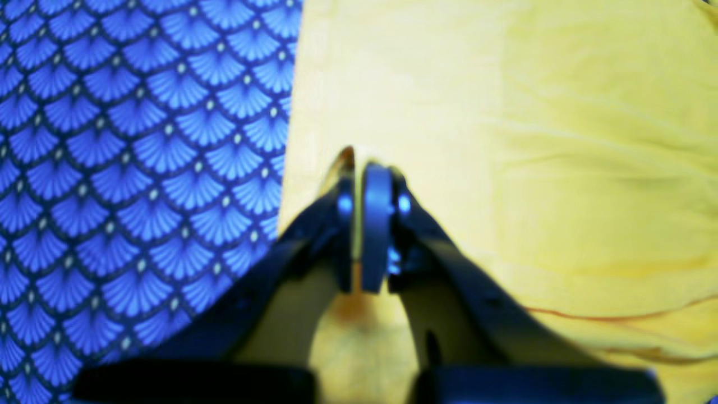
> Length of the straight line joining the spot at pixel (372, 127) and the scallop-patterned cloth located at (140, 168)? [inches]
About 5.5 inches, straight-line.
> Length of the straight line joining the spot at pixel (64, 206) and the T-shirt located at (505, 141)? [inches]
About 10.7 inches, straight-line.
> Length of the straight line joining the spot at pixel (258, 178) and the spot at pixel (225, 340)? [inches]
About 5.8 inches, straight-line.
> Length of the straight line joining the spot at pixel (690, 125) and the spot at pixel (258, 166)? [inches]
About 12.8 inches, straight-line.
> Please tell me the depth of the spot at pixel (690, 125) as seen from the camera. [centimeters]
Close to 23.3 centimeters.
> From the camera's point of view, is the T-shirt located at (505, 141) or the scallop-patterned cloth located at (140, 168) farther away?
The T-shirt sits farther back.
